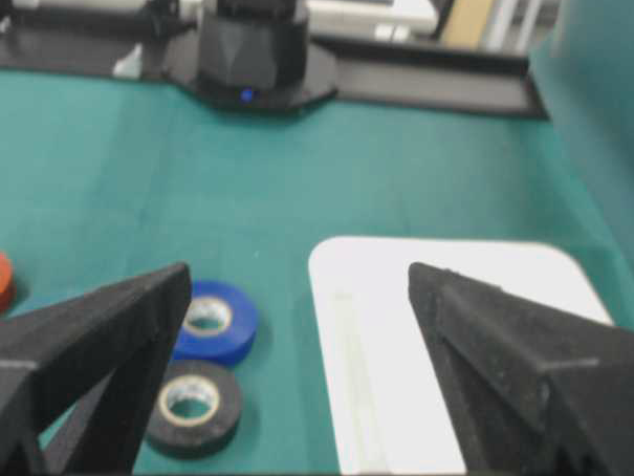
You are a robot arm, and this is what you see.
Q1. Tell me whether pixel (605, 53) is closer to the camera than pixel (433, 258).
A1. No

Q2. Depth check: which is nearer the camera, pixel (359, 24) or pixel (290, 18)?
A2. Pixel (290, 18) is closer.

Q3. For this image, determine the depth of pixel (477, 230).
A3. Roughly 24.7 inches from the viewpoint.

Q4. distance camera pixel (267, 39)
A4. Around 27.6 inches.

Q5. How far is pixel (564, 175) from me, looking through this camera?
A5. Around 28.4 inches.

